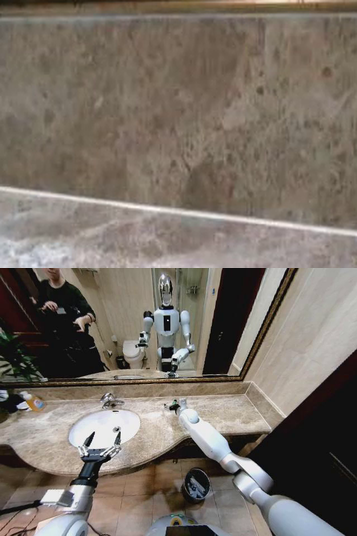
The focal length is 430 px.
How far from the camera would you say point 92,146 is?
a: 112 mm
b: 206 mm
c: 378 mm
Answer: c
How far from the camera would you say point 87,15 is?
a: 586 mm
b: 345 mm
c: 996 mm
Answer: b
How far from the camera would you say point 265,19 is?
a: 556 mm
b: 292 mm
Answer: b
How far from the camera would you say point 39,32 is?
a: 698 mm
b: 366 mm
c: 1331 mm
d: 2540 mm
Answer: b
